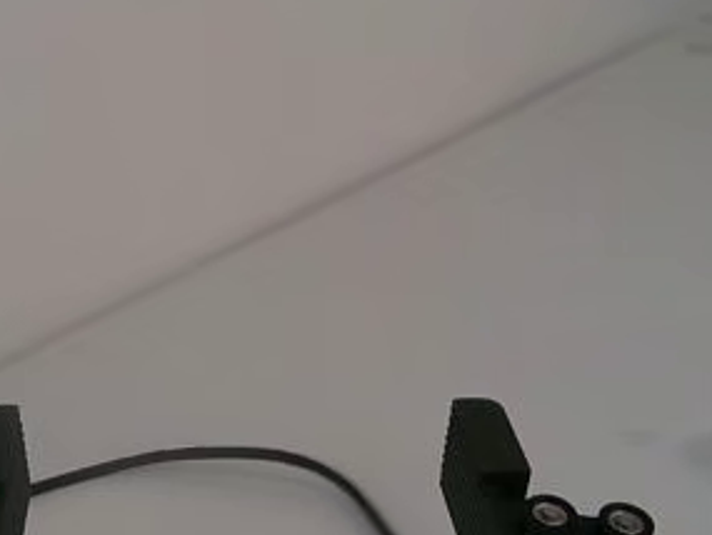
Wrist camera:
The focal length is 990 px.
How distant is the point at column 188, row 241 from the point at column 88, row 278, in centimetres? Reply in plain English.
The Euclidean distance from the point at column 88, row 278 to the point at column 188, row 241 measures 6.9cm.
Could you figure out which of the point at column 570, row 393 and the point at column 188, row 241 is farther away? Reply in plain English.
Between the point at column 570, row 393 and the point at column 188, row 241, the greater distance from the camera belongs to the point at column 188, row 241.
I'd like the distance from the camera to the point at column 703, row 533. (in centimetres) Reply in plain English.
The z-distance from the camera to the point at column 703, row 533 is 33.4cm.
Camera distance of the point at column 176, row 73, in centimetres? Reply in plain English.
From the lens, the point at column 176, row 73 is about 54.6cm away.
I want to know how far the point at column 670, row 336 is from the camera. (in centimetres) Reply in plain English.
The point at column 670, row 336 is at a depth of 44.1cm.
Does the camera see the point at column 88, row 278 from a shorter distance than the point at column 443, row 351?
No.
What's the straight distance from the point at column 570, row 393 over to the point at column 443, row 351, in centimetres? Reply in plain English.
Straight-line distance, the point at column 570, row 393 to the point at column 443, row 351: 6.6cm.
